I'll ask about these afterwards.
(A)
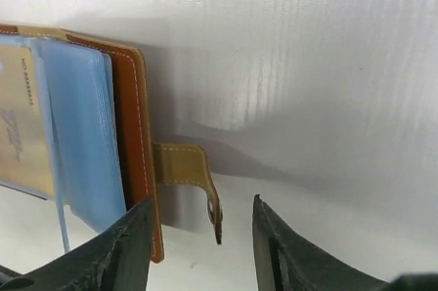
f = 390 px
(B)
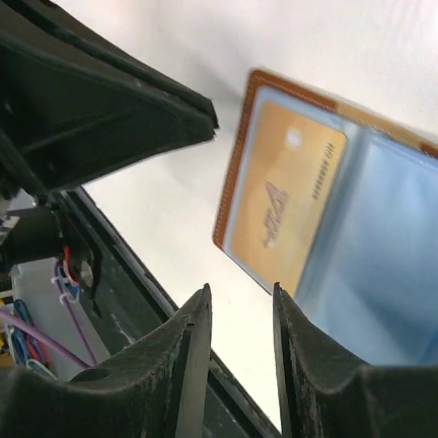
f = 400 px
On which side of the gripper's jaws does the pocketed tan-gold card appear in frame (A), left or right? left
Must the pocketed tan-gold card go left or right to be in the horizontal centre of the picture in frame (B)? left
